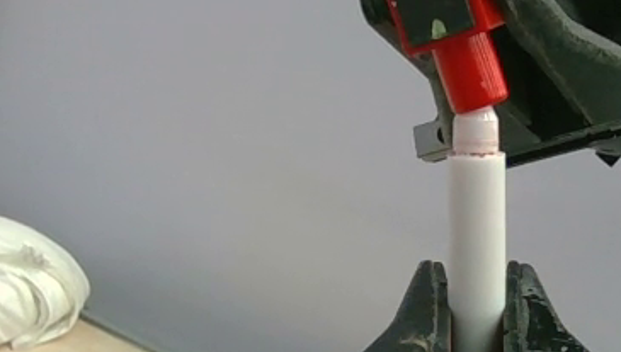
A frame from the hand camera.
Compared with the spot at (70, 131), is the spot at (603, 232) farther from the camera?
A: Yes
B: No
B
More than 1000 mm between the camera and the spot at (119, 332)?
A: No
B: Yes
A
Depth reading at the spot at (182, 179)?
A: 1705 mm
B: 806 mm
B
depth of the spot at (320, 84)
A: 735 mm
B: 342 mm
A
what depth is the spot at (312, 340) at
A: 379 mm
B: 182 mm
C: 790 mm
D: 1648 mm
C
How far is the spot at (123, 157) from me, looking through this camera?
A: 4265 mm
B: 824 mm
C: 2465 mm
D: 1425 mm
B
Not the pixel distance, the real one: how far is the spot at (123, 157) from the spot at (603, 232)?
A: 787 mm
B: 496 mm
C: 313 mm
B
